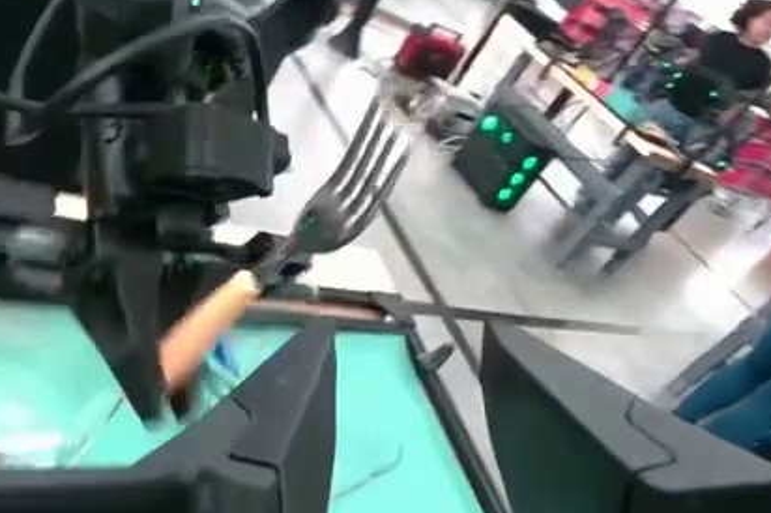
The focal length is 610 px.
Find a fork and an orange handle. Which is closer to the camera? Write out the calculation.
Fork: at (339, 212), depth ≈ 32.7 cm
Orange handle: at (214, 315), depth ≈ 28.5 cm
Depths: 28.5 < 32.7
Closer: orange handle
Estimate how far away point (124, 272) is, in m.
0.26
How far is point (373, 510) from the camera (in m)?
0.63
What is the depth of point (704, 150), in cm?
334.4
